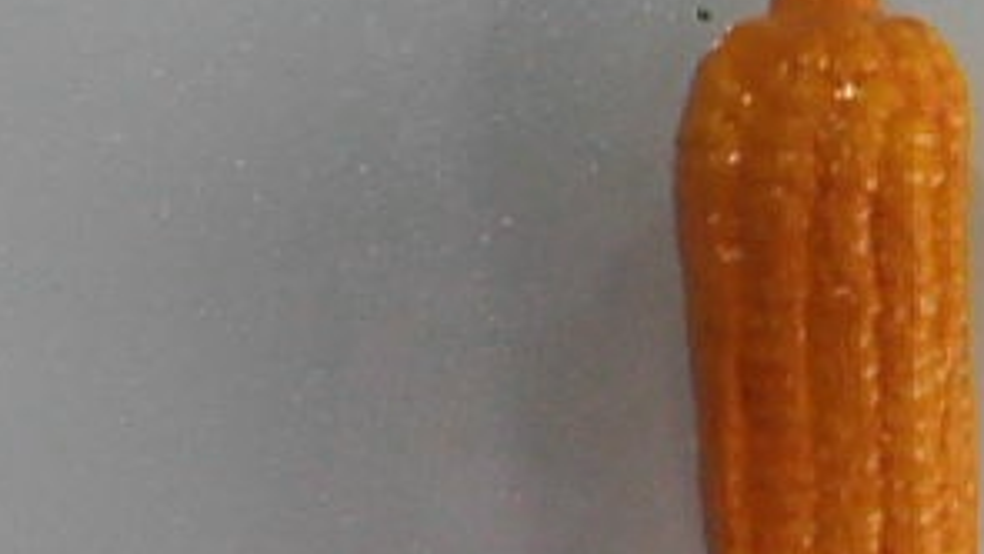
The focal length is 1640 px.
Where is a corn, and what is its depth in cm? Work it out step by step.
Pixel: (828, 128)
Endpoints: (701, 452), (974, 445)
Apparent size = sqrt((974 - 701)^2 + (452 - 445)^2) = 273 px
True size: about 4.1 cm
Distance = focal length * true size / apparent size = 1640 * 4.1 / 273 = 24.6 cm
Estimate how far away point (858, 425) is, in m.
0.240
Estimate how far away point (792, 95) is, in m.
0.244
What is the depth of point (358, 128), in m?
0.292
